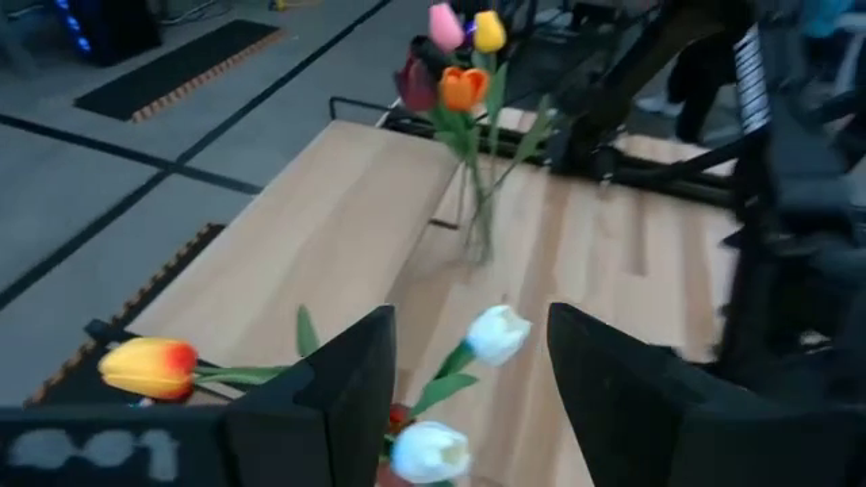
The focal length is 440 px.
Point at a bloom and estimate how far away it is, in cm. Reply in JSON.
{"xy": [149, 365], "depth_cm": 23.4}
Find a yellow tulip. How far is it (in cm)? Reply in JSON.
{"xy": [489, 39], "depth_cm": 51.2}
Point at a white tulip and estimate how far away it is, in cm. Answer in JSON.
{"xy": [430, 459], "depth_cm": 22.1}
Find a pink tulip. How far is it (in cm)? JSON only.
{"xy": [447, 29], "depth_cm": 43.9}
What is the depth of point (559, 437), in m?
0.474
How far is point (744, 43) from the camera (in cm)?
39.2
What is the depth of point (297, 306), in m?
0.400
